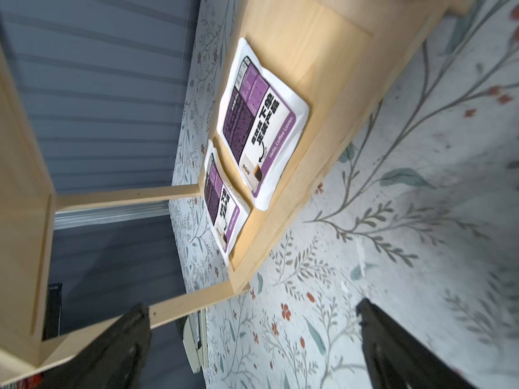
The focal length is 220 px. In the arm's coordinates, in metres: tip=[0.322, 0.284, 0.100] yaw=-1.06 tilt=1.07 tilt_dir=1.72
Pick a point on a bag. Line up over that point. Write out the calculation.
Bag: at (227, 207)
Spot straight below the gripper: (382, 265)
Error right in the image ≈ -0.167 m
Error up in the image ≈ 0.007 m
Image right, in the arm's axes = (cos(yaw), sin(yaw)) = (cos(-1.06), sin(-1.06)) = (0.489, -0.872)
Image up, in the arm's axes = (-sin(yaw), cos(yaw)) = (0.872, 0.489)
Move = error right * image right + error up * image up = -0.167 * (0.489, -0.872) + 0.007 * (0.872, 0.489) = (-0.076, 0.149) m
New position = tip + move = (0.322, 0.284) + (-0.076, 0.149) = (0.246, 0.433) m
Distance to move = sqrt((-0.076)^2 + 0.149^2) = 0.167 m
Already lined up (within 0.02 m)? 0.167 >= 0.02, so no
